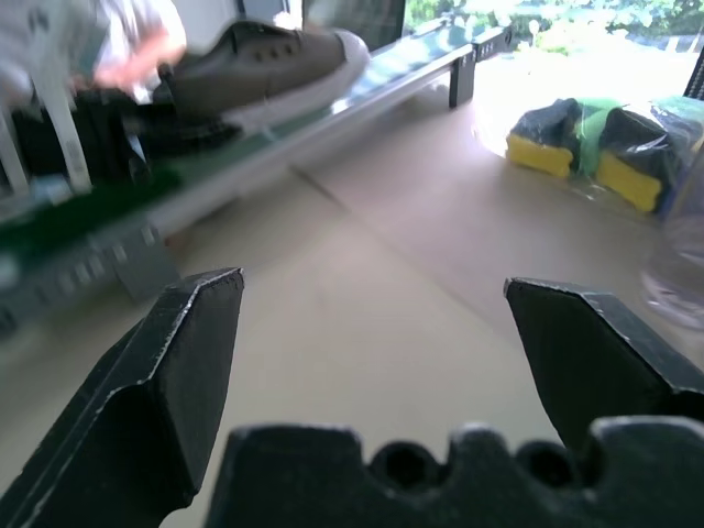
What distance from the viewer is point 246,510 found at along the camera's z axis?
0.136 feet

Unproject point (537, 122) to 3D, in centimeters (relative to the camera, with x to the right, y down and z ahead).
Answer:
(18.3, -13.5, 42.2)

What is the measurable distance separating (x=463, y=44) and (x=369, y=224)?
0.986ft

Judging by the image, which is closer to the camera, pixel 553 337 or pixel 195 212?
pixel 553 337

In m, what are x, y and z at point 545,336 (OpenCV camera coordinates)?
(0.039, 0.015, 0.087)

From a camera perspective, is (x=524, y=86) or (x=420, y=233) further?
(x=524, y=86)

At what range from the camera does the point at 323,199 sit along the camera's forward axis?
434mm

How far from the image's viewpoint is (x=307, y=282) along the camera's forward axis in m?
0.34

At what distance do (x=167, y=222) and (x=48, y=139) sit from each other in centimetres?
9.0

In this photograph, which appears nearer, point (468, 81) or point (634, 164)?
point (634, 164)

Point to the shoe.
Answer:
(270, 65)

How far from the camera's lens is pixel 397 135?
1.738ft

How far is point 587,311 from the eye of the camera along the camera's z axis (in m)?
0.07

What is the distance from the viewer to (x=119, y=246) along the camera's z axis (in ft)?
0.96

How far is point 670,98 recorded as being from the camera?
0.36m

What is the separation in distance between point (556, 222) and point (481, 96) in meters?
0.28

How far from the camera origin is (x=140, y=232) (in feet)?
0.99

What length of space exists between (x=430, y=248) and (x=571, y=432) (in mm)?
293
